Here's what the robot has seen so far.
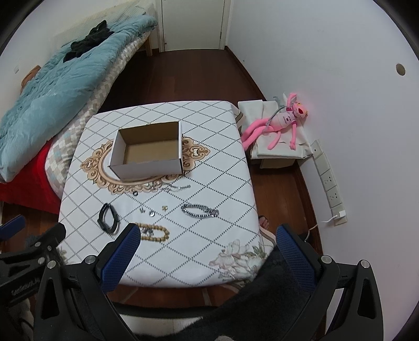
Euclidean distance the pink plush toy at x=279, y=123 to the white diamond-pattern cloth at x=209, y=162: 592 millimetres
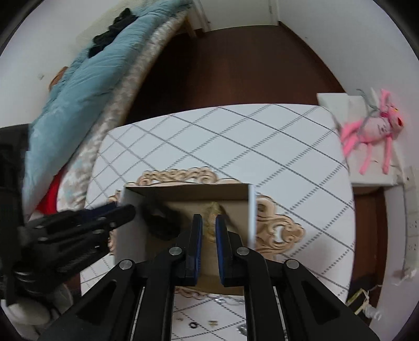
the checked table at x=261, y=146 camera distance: 248 millimetres
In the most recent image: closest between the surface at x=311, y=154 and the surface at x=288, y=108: The surface at x=311, y=154
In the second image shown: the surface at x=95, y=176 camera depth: 339 millimetres
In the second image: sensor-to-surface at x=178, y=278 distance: 62 millimetres
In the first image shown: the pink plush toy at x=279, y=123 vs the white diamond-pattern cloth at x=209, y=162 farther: The pink plush toy
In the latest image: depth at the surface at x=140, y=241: 229 millimetres
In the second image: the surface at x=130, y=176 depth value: 303 millimetres
